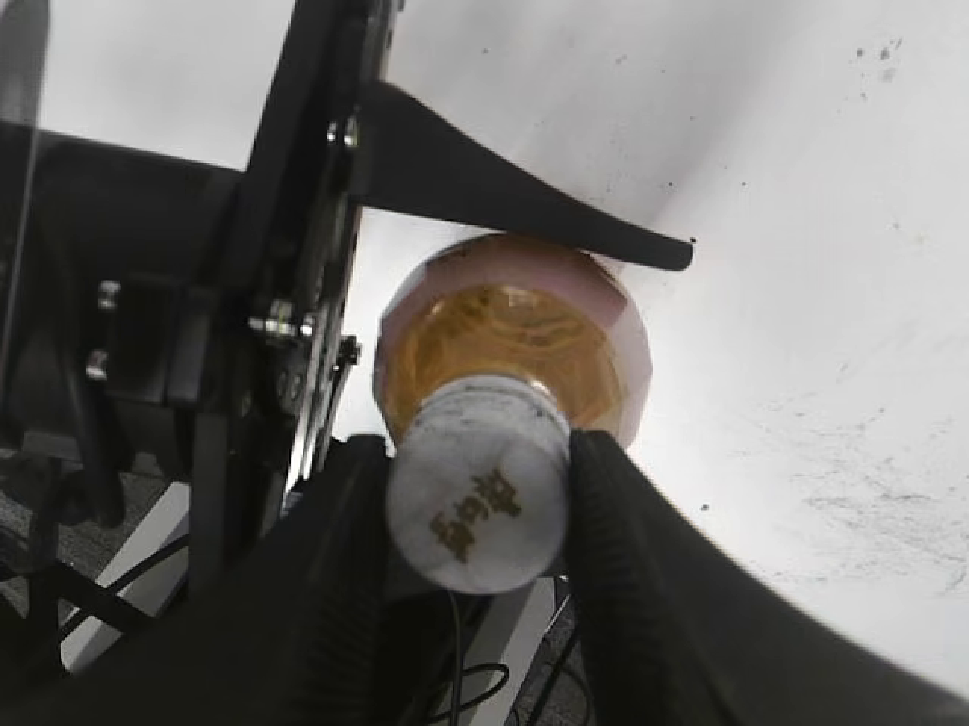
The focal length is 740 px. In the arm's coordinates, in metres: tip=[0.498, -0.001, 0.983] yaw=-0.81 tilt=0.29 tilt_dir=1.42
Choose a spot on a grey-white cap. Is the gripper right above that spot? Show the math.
Grey-white cap: pixel (476, 486)
Spot straight below the gripper: (481, 491)
Gap right in the image ≈ 0.001 m
Gap up in the image ≈ 0.005 m
Image right, in the arm's axes = (cos(yaw), sin(yaw)) = (cos(-0.81), sin(-0.81)) = (0.689, -0.724)
Image up, in the arm's axes = (-sin(yaw), cos(yaw)) = (0.724, 0.689)
Move = gap right × image right + gap up × image up = 0.001 × (0.689, -0.724) + 0.005 × (0.724, 0.689) = (0.004, 0.003) m
New position = tip + move = (0.498, -0.001) + (0.004, 0.003) = (0.502, 0.002) m
Length of the move = √(0.004² + 0.003²) = 0.005 m
Lined up (within 0.02 m)? 0.005 < 0.02, so yes
